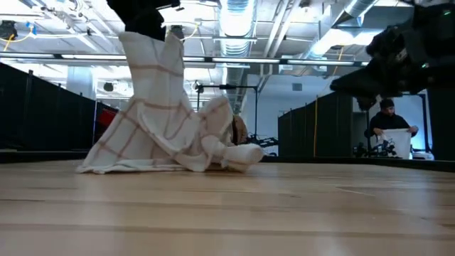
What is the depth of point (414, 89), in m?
0.378
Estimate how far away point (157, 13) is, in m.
0.344
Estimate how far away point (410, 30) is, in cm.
31.4
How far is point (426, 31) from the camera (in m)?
0.379
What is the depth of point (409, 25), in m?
0.367
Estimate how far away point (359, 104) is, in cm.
47.6
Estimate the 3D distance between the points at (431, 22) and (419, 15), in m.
0.026
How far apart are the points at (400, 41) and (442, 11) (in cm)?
13.4
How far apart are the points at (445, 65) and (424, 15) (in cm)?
9.4
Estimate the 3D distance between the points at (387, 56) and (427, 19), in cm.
7.8
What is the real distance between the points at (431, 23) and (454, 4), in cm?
4.1
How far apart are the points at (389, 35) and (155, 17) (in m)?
0.374
